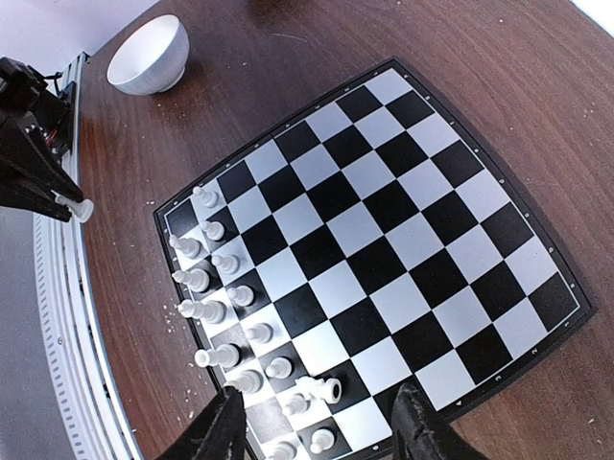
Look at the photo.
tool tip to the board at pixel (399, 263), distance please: Roughly 6 in.
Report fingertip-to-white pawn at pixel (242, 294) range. Roughly 6 in.
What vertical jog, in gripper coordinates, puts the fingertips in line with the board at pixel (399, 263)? Down by 1 in.
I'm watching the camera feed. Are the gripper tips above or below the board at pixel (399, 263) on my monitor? Below.
